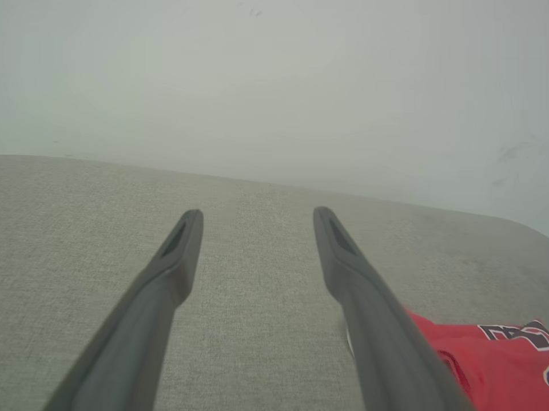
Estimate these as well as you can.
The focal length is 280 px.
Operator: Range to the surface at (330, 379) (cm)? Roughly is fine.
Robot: 21
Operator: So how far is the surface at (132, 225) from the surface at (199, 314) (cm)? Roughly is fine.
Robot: 14
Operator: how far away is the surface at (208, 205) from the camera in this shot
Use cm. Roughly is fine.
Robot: 37
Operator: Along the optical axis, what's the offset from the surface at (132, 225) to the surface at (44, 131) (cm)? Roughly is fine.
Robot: 27
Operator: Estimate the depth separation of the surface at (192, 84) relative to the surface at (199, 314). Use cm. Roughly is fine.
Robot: 32
